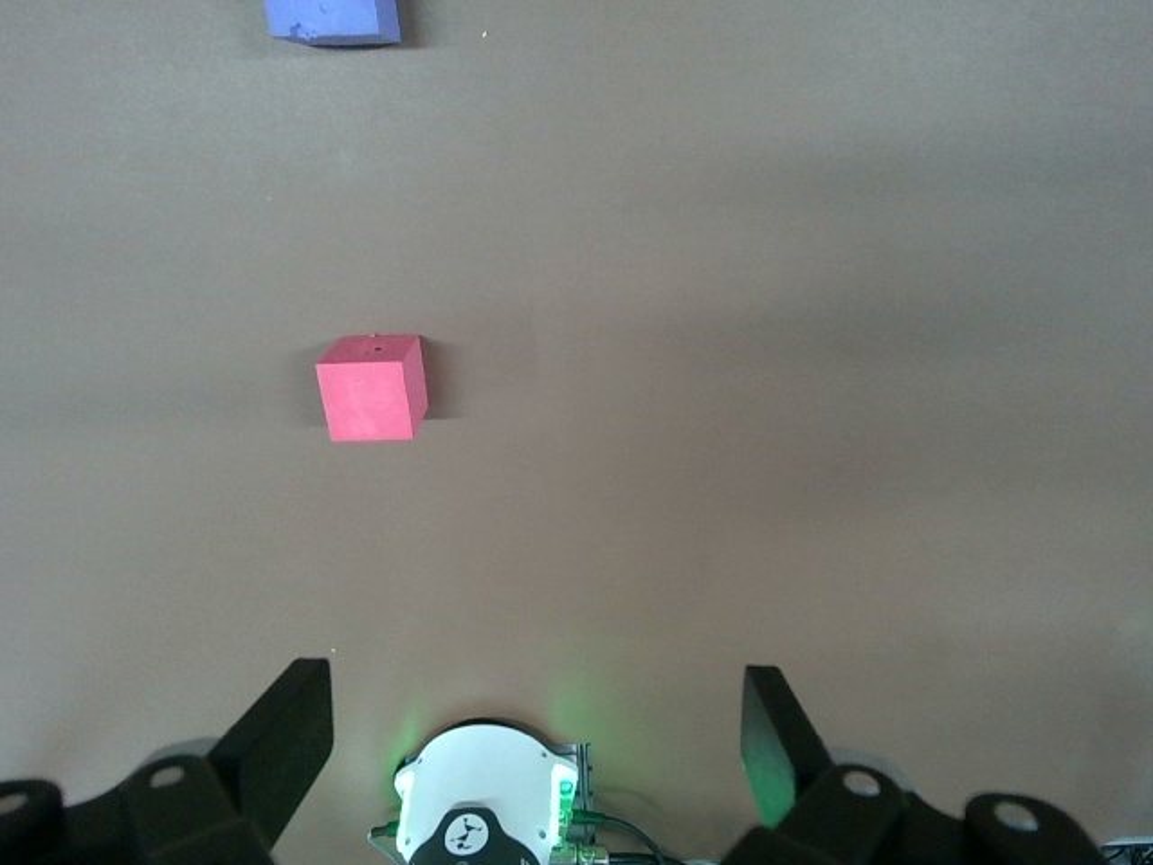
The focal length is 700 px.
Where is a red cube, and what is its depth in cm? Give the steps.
Location: (373, 386)
Opposite edges: (370, 335), (374, 441)
Span in the image = sqrt((374 - 370)^2 + (441 - 335)^2) = 106 px
True span ≈ 7.9 cm
Distance = focal length * true span / span in the image = 700 * 7.9 / 106 = 52.2 cm
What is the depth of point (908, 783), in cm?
75.0
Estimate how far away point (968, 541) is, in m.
0.615
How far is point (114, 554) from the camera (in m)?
0.600
